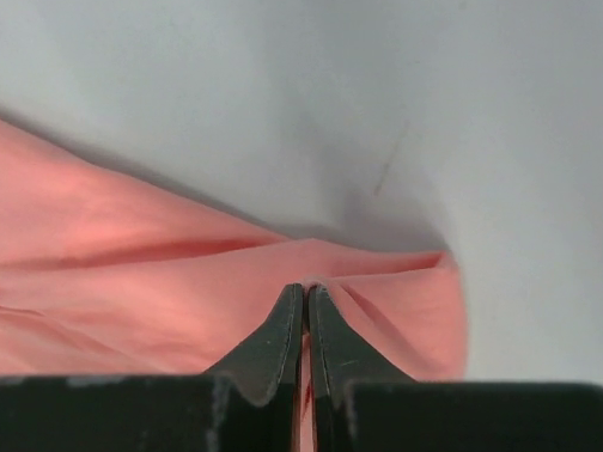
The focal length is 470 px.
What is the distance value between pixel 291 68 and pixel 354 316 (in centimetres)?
10.5

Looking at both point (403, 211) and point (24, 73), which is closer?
point (403, 211)

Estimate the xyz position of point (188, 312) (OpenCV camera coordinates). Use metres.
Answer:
(-0.056, 0.043, 0.234)

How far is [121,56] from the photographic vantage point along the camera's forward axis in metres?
0.22

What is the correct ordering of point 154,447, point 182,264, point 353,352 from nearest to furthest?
point 154,447
point 353,352
point 182,264

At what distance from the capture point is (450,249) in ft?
0.63

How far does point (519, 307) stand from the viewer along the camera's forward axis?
0.623 ft

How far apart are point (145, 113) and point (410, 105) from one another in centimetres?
12.2

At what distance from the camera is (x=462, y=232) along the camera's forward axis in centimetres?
18.9

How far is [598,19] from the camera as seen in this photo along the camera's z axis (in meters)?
0.15

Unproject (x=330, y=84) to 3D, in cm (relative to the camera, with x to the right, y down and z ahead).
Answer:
(1.2, -5.7, 18.9)

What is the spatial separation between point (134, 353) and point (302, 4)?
196mm

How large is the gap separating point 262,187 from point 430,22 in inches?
3.75

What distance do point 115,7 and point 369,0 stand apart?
0.11 meters

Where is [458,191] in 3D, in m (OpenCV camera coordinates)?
(0.062, -0.013, 0.185)

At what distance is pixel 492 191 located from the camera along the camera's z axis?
180mm

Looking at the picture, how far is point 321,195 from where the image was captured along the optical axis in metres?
0.20

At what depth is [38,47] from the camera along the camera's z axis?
0.23m

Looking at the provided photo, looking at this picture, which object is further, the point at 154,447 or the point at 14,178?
the point at 14,178

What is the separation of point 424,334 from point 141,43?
17.8cm

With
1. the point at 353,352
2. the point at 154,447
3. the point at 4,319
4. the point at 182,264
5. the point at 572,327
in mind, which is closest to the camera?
the point at 154,447

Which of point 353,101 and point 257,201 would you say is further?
point 257,201

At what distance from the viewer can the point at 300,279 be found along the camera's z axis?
0.683 feet
